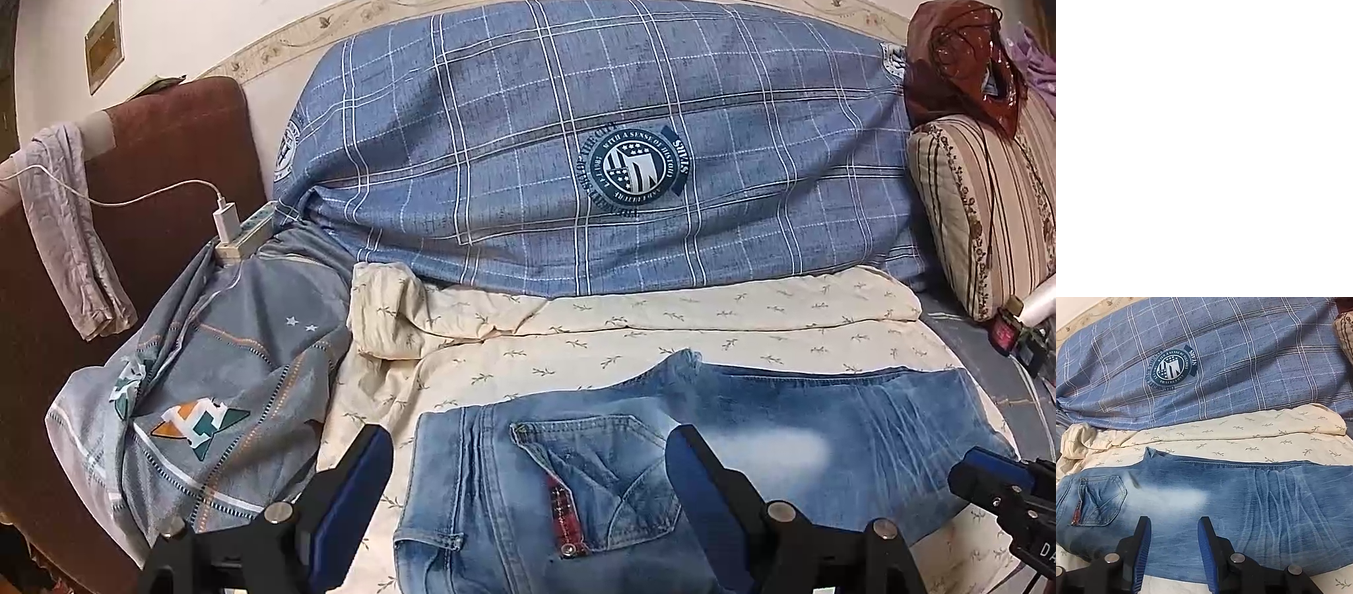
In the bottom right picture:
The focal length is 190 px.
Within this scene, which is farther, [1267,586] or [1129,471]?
[1129,471]

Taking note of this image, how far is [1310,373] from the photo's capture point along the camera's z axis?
0.446 m

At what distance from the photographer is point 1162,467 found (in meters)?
0.337

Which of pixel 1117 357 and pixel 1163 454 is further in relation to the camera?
pixel 1117 357

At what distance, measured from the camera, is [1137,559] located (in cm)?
7.0

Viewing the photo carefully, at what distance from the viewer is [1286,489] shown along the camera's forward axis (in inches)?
9.87

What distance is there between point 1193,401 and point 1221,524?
0.372 meters

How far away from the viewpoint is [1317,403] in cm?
45.8

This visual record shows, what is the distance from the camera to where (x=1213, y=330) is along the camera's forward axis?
19.20 inches

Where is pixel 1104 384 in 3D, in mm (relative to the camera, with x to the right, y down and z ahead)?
(-337, -222, 585)

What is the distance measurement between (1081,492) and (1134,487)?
0.381 ft

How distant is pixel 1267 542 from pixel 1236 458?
184 mm

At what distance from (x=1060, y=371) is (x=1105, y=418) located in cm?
32.0

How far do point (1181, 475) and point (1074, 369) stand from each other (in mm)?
590

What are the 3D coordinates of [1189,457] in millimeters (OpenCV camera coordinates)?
(-29, 23, 369)

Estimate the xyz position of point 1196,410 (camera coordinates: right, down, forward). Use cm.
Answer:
(-1.9, -9.8, 52.4)

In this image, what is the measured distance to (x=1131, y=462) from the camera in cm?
43.8

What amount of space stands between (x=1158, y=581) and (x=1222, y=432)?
0.338 metres

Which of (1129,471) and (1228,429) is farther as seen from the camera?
(1228,429)

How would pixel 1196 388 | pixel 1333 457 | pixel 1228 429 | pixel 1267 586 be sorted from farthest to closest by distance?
pixel 1196 388 > pixel 1228 429 > pixel 1333 457 > pixel 1267 586

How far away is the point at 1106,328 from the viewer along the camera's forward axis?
0.523 m

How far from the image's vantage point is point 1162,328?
1.659ft

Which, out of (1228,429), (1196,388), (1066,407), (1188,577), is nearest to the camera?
(1188,577)
